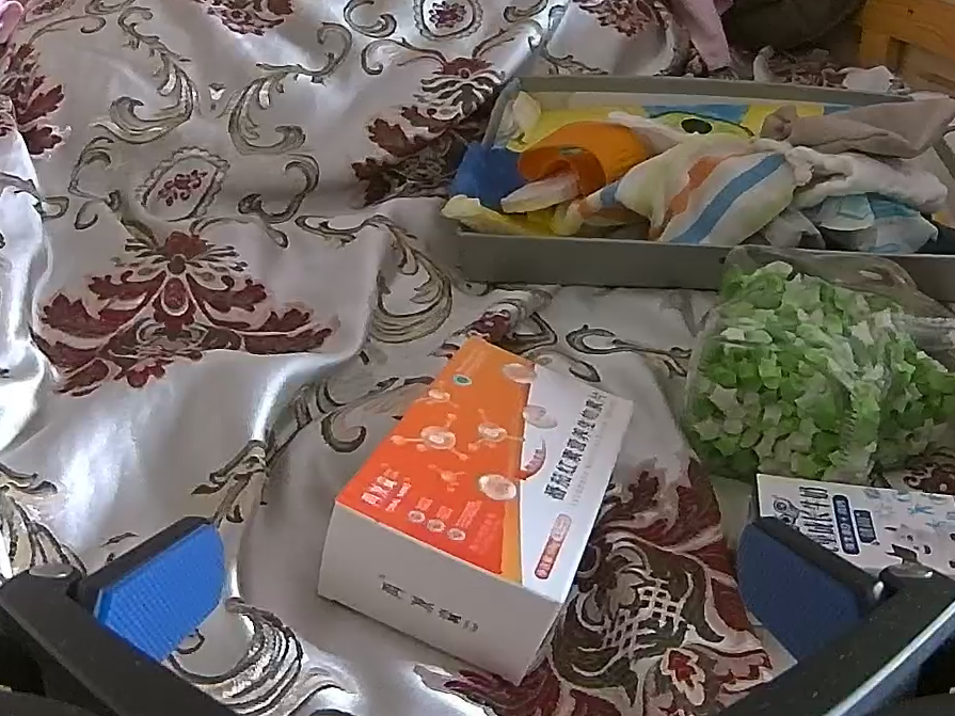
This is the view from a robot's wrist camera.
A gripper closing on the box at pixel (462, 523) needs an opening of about 74mm.
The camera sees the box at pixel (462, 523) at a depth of 241mm.
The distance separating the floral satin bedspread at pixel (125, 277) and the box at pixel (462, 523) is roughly 265mm.
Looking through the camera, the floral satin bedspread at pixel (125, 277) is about 405mm away.
